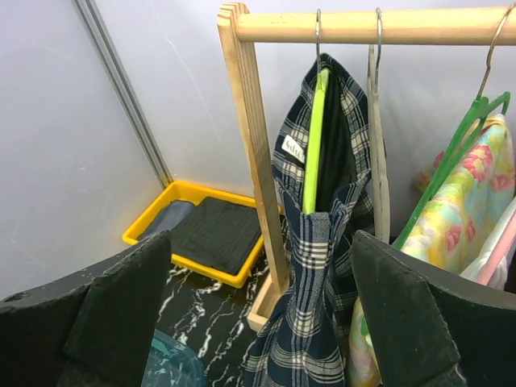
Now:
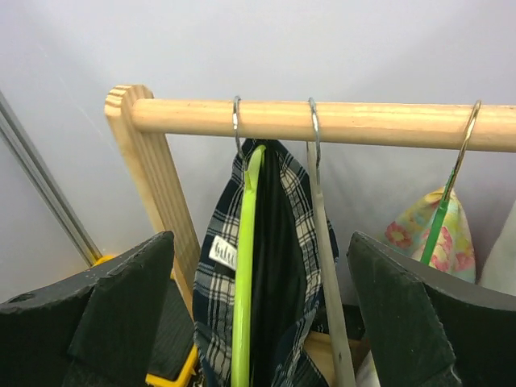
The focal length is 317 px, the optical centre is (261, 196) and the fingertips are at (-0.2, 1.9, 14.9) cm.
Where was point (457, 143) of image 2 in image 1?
[490, 37]
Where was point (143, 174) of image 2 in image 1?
[238, 77]
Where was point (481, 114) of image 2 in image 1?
[514, 12]
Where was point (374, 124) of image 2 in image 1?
[426, 24]
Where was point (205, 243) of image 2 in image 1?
[278, 140]
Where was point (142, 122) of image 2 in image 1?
[243, 31]
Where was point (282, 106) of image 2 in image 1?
[354, 14]
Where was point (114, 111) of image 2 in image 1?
[225, 22]
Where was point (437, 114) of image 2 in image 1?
[477, 13]
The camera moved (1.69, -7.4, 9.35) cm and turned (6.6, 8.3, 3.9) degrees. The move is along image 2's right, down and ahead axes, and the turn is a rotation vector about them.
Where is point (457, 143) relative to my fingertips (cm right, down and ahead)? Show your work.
Match in image 1: (490, 37)
Lens distortion: small
Without the rotation = (490, 37) rotated by (-6.6, -8.3, -3.9) degrees = (409, 80)
Parallax in y = 80 − 143 = -63 px
Pixels from centre = 80 − 196 = -116 px
Depth = (focal length × move down − pixels from centre × move ahead) ÷ parallax = (317 × (-7.4) − (-116) × 9.35) ÷ (-63) = (-2345.8 − (-1084.6)) ÷ (-63) = -1261.2 ÷ (-63) = 20.0 cm
Right of the camera ≈ 12.6 cm
Down from the camera ≈ -3.5 cm
From the fingertips = (right, down, depth) − fingertips = (12.6, -3.5, 20.0) − (-0.2, 1.9, 14.9) = (12.8, -5.4, 5.1) cm
Would the fingertips close on that exact spot? no
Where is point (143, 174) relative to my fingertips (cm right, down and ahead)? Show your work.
Match in image 1: (238, 77)
Lens distortion: small
Without the rotation = (238, 77) rotated by (-6.6, -8.3, -3.9) degrees = (186, 118)
Parallax in y = 118 − 174 = -56 px
Pixels from centre = 118 − 196 = -78 px
Depth = (focal length × move down − pixels from centre × move ahead) ÷ parallax = (317 × (-7.4) − (-78) × 9.35) ÷ (-56) = (-2345.8 − (-729.3)) ÷ (-56) = -1616.5 ÷ (-56) = 28.9 cm
Right of the camera = (x − centre x) × depth ÷ focal length = (143 − 261) × 28.9 ÷ 317 = -10.8 cm
Down from the camera = (y − centre y) × depth ÷ focal length = (174 − 196) × 28.9 ÷ 317 = -2.0 cm
From the fingertips = (right, down, depth) − fingertips = (-10.8, -2.0, 28.9) − (-0.2, 1.9, 14.9) = (-10.6, -3.9, 14.0) cm
Would the fingertips close on that exact spot? no
